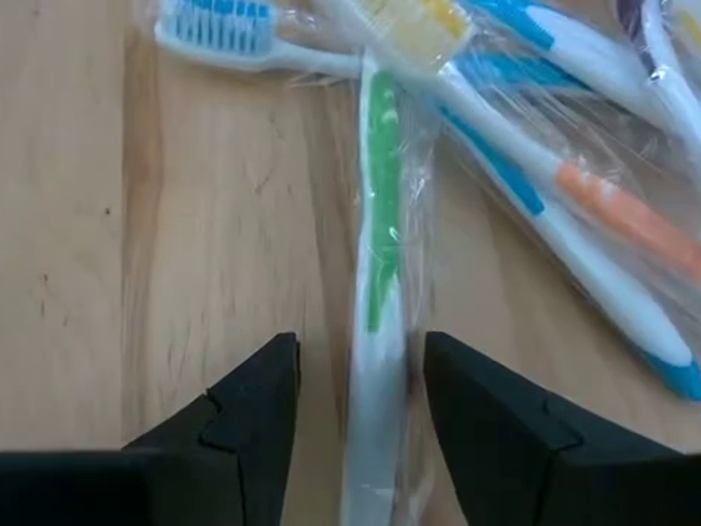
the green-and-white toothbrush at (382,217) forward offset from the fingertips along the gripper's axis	0.8 centimeters
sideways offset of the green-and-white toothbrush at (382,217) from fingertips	0.5 centimeters right
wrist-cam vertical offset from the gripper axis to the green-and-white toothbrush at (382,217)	2.9 centimeters up
